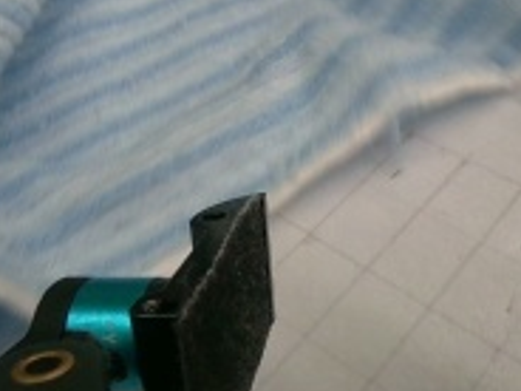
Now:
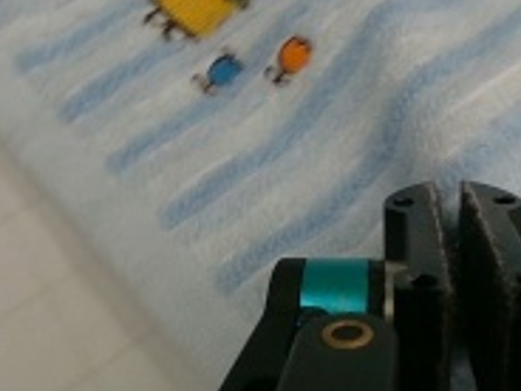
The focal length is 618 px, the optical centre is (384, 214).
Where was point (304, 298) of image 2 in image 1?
on the gripper
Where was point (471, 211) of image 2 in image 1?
on the gripper
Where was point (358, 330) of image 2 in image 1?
on the gripper
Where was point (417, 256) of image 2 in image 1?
on the gripper
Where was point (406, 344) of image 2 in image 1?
on the gripper
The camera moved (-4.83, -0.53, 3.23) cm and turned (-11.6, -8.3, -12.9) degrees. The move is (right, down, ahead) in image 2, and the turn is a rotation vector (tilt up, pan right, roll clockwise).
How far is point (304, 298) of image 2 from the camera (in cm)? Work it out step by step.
Match in image 1: it moves with the camera, so can't triangulate
Depth ≈ 8.1 cm
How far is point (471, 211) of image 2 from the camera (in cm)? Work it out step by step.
Match in image 1: it moves with the camera, so can't triangulate
Depth ≈ 9.1 cm
